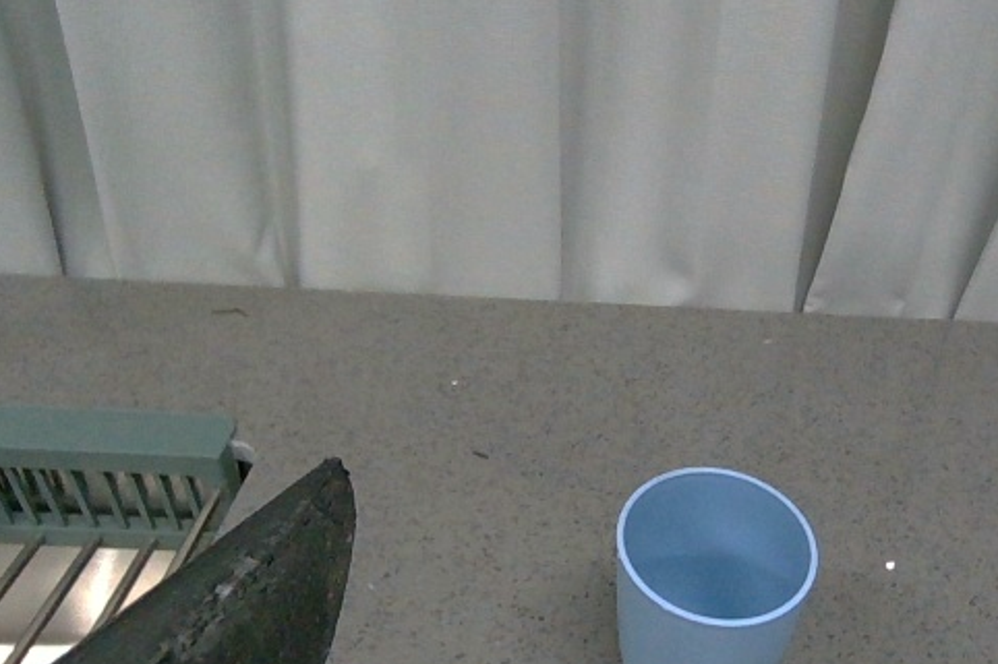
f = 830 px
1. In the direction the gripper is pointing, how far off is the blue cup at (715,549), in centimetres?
19.7
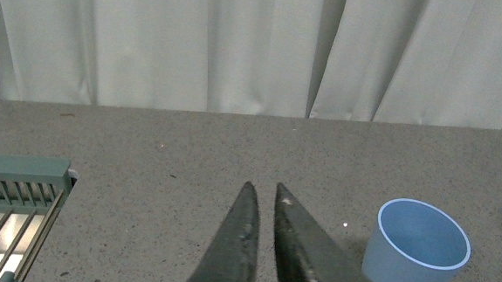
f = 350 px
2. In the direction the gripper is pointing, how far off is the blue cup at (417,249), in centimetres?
17.2
